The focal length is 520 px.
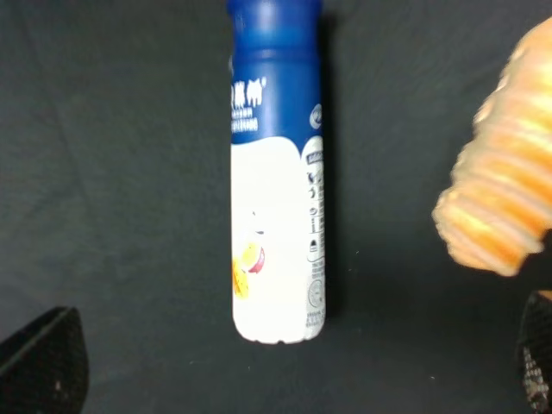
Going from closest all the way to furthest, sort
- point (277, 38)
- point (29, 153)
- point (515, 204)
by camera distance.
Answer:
point (277, 38), point (515, 204), point (29, 153)

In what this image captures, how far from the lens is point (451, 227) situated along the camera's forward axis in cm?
29.1

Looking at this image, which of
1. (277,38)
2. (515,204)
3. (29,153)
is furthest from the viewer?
(29,153)

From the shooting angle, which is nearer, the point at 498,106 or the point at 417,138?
the point at 498,106

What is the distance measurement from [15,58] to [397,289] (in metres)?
0.258

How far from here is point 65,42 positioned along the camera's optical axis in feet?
0.981

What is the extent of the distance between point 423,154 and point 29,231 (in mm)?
235

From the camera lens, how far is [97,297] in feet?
1.023

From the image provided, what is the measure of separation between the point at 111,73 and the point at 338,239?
16.3 centimetres

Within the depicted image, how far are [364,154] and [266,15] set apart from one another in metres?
0.103

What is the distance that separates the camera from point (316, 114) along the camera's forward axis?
270 millimetres

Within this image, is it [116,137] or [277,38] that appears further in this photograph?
[116,137]

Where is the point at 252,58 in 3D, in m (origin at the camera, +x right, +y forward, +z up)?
(-0.011, 0.260, 0.072)

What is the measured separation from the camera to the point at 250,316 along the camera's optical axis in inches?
10.74

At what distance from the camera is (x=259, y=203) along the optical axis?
0.265 meters

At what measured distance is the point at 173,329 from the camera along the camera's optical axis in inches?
12.40

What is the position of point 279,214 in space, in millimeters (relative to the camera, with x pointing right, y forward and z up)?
(2, 264, -5)

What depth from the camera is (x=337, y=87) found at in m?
0.308

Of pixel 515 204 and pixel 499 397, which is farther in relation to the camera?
pixel 499 397

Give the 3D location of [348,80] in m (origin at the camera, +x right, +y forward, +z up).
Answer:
(0.043, 0.308, 0.073)

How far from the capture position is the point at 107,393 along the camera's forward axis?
31.6 cm

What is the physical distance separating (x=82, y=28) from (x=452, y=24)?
0.212 meters

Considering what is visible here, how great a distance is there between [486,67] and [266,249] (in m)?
0.170
